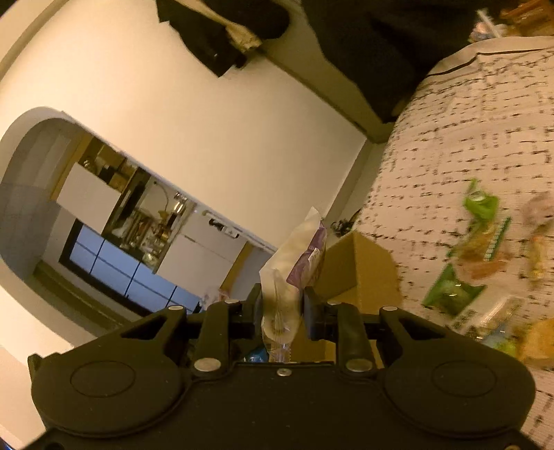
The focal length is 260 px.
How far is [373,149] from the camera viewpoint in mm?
1503

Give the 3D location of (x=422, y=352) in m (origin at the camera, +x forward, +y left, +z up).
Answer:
(0.055, -0.036, -0.033)

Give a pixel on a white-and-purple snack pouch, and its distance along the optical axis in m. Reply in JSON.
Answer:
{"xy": [294, 270], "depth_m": 0.126}

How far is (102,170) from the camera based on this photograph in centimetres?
214.1

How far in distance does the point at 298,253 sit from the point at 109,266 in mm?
3112

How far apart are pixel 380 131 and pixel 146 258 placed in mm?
2507

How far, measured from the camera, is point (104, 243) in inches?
95.34

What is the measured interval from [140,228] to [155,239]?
22.4cm

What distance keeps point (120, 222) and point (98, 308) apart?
1.069 meters

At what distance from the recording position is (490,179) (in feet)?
0.803

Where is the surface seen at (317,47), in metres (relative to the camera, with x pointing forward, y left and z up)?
(1.022, -0.159, 0.874)

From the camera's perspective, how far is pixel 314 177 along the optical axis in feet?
4.646

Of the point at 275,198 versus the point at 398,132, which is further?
the point at 275,198

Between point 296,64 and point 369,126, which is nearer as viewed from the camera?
point 296,64

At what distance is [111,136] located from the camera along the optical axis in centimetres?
103.4

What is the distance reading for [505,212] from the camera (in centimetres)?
21.2

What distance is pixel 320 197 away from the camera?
143.4 centimetres

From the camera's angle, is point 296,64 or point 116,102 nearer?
point 116,102
